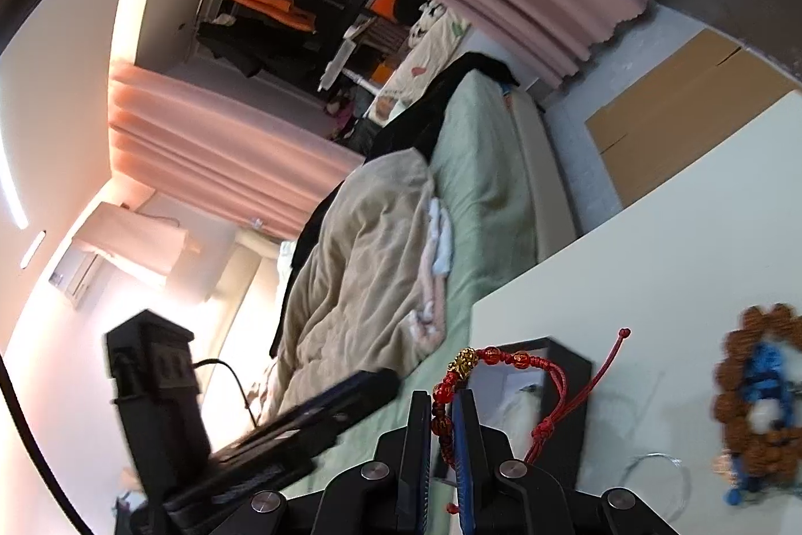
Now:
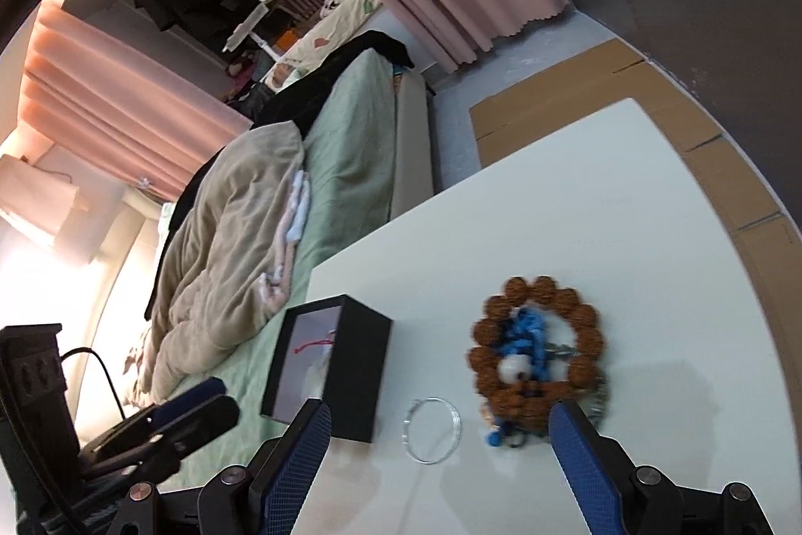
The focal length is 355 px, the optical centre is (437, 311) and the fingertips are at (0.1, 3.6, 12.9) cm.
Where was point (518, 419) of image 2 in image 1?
[773, 475]
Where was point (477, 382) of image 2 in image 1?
[725, 436]
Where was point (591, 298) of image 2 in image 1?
out of view
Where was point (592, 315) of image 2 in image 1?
out of view
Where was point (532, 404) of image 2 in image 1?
[786, 455]
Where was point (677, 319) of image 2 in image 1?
out of view
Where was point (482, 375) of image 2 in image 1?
[732, 427]
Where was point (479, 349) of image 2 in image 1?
[726, 397]
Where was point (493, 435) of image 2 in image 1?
[732, 493]
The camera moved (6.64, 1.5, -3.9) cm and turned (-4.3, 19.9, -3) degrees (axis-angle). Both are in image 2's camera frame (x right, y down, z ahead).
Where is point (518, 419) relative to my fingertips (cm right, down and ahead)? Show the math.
Same point in image 1: (773, 475)
Lens distortion: too large to triangulate
Depth ≈ 18.6 cm
Right of the camera ≈ 4.5 cm
Down from the camera ≈ 6.0 cm
Offset = (right, down, depth) − fingertips = (4.5, 6.0, 18.6) − (0.1, 3.6, 12.9) = (4.4, 2.4, 5.7) cm
Is that point where the fingertips would close? no
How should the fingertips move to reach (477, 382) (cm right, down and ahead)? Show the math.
Same point in image 1: (725, 436)
Lens distortion: too large to triangulate
Depth ≈ 20.6 cm
Right of the camera = (x − centre x) × depth / focal length = (477 − 437) × 20.6 / 355 = 2.3 cm
Down from the camera = (y − centre y) × depth / focal length = (382 − 311) × 20.6 / 355 = 4.1 cm
Offset = (right, down, depth) − fingertips = (2.3, 4.1, 20.6) − (0.1, 3.6, 12.9) = (2.2, 0.5, 7.7) cm
Is that point where the fingertips would close? no
